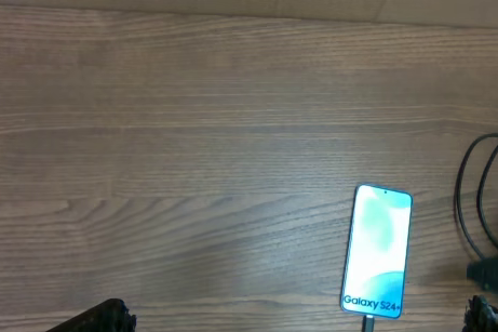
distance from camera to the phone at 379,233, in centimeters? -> Close to 44.1 centimeters.
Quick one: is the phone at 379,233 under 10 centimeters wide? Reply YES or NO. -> YES
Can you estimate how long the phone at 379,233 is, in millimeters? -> I'd say 157 millimeters.
